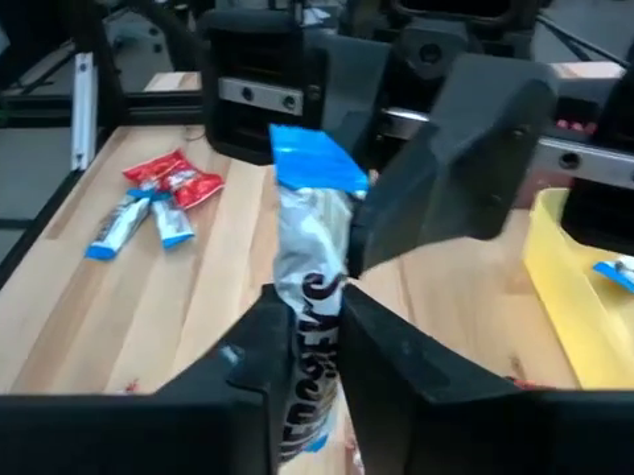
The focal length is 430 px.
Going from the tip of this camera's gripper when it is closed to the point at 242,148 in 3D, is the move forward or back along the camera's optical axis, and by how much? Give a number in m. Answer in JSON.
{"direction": "forward", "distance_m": 0.080}

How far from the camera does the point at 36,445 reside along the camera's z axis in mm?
34

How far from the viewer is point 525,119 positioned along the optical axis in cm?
12.7

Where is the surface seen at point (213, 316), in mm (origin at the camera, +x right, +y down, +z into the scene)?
(-88, 67, 359)

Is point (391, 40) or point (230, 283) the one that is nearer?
point (391, 40)

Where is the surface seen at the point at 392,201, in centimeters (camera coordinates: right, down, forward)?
(1.7, -0.8, 10.2)

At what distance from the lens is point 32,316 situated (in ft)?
1.165

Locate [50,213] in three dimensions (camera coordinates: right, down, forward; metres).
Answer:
(-0.300, -0.028, 0.458)

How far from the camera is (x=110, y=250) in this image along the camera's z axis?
40.5 cm

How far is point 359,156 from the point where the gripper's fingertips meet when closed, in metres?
0.051

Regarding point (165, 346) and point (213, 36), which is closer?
point (213, 36)

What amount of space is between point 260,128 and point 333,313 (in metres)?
0.120

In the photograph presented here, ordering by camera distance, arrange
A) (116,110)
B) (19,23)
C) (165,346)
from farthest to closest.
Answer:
(19,23)
(116,110)
(165,346)

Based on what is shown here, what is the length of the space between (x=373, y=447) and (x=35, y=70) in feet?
12.136

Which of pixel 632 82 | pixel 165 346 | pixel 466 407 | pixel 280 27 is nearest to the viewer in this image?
pixel 466 407

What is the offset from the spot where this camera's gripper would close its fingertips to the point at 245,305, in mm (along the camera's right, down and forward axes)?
(-63, 41, 257)

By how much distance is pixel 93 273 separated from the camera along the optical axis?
39.2 centimetres

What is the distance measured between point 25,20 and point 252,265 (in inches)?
135.84

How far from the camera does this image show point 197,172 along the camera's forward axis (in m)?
0.489

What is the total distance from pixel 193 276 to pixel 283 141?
302 mm

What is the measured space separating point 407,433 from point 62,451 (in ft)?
0.159

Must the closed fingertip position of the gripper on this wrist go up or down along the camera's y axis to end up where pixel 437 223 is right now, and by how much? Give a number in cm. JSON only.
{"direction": "up", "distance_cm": 2.2}

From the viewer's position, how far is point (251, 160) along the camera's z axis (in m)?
0.190

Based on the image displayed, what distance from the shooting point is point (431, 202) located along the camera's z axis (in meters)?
0.116

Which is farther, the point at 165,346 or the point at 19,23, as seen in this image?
the point at 19,23

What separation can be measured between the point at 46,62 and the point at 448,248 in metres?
3.625

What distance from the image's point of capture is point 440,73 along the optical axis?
0.151 m
